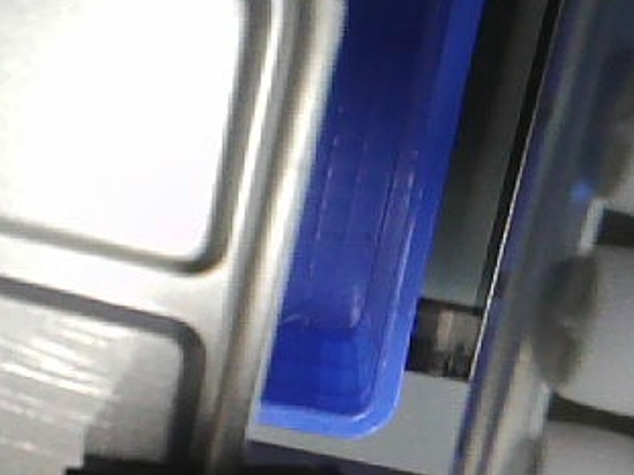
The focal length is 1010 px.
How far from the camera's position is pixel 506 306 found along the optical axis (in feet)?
0.60

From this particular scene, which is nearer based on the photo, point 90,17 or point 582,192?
point 90,17

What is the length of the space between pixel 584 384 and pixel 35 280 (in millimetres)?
118

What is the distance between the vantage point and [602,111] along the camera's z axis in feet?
0.63

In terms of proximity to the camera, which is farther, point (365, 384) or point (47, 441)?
point (365, 384)

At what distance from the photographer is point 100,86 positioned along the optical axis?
0.11 meters

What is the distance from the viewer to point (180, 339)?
0.371ft

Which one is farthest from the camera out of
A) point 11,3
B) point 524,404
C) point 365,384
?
point 365,384

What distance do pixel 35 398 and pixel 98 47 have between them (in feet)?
0.14

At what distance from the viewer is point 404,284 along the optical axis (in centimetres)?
55.8

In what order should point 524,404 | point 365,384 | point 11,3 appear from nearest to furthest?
1. point 11,3
2. point 524,404
3. point 365,384

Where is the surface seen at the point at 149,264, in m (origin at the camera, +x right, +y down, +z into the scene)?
(-0.019, 0.003, 0.111)

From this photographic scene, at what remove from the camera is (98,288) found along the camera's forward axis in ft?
0.37

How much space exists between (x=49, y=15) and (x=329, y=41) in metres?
0.03

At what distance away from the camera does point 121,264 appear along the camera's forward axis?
0.367ft

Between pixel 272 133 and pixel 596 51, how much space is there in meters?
0.10

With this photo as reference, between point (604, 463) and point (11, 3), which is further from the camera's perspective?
point (604, 463)

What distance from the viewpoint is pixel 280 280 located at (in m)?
0.11

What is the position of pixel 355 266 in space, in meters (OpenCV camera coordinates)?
(0.024, 0.017, 0.627)

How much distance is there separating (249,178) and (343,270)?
52.3cm

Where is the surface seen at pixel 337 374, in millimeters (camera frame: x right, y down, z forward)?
(13, 86, 638)

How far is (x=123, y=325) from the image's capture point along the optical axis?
4.46 inches

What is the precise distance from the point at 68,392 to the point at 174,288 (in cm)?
1.9
